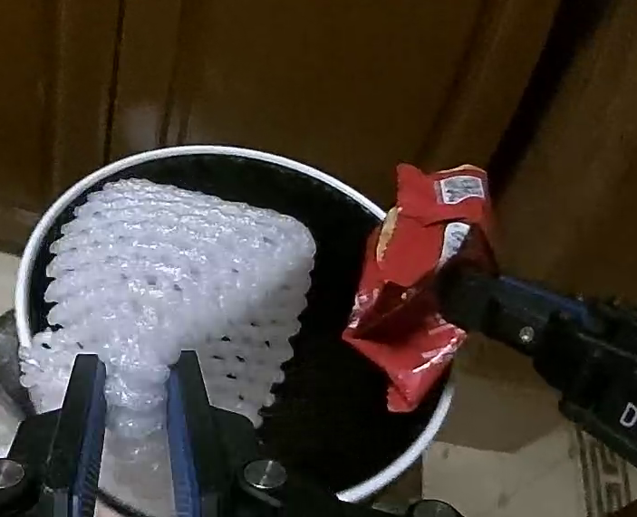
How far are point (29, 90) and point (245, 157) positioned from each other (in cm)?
42.9

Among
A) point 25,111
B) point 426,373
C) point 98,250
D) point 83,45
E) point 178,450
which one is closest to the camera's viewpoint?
point 178,450

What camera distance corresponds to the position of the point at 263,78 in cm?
58.5

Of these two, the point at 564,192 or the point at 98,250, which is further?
the point at 564,192

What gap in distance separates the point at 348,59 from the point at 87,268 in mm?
502

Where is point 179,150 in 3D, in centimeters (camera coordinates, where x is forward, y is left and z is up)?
(28.9, 7.3, 5.8)

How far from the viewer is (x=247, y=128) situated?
0.630 meters

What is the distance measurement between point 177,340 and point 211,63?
514 millimetres

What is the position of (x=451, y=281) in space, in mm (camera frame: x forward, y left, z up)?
(197, -48, -8)

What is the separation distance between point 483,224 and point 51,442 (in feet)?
0.509

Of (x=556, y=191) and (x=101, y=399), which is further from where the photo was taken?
(x=556, y=191)

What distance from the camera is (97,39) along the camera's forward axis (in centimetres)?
53.9

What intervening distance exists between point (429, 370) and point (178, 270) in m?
0.109

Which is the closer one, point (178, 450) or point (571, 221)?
point (178, 450)

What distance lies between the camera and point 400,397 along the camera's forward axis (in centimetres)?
20.0

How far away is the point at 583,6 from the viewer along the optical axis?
576 mm

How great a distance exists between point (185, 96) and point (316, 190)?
13.71 inches

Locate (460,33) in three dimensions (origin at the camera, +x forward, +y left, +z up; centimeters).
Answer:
(54.9, -16.4, 22.7)

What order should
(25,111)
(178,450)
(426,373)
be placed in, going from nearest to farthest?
(178,450) → (426,373) → (25,111)

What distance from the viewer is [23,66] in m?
0.556

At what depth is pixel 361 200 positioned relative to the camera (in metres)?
0.310

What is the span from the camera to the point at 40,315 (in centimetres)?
20.1

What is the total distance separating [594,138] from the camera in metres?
0.573
